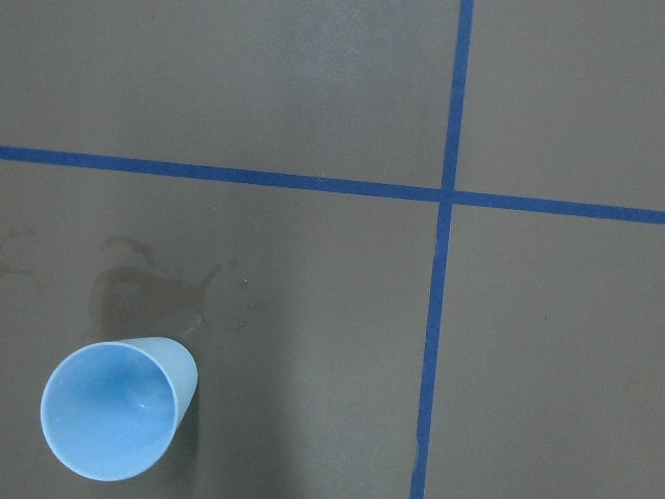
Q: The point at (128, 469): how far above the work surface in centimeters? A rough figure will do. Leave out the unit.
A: 9
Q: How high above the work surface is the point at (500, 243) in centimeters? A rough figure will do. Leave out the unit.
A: 0
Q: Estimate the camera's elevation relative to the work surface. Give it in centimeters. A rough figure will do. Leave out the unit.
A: 34
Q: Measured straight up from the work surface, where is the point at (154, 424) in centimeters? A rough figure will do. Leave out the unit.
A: 2
